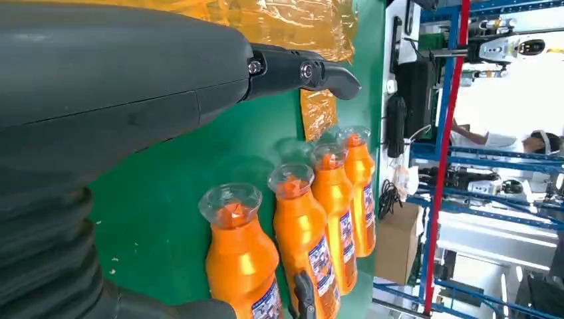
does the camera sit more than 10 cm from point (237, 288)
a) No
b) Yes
b) Yes
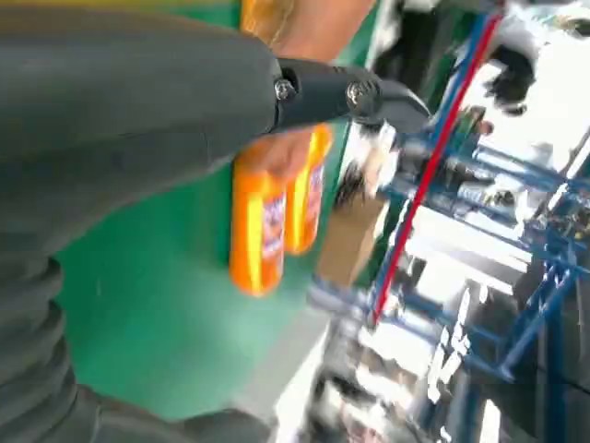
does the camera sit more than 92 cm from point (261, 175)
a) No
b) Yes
a) No
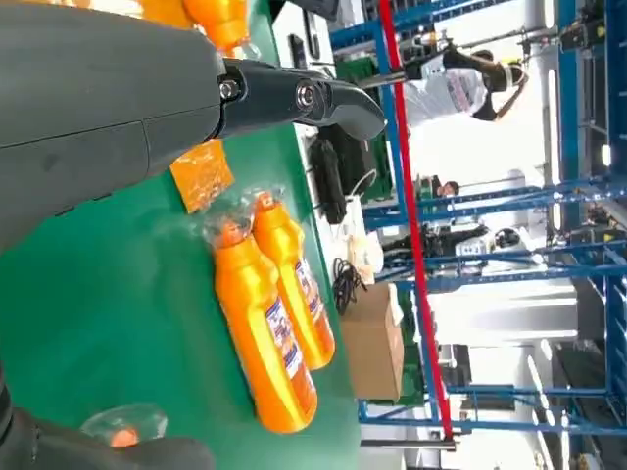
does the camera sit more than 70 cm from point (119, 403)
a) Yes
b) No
b) No
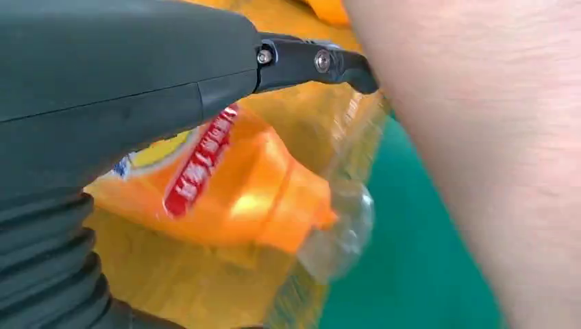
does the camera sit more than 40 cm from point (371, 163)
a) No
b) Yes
a) No
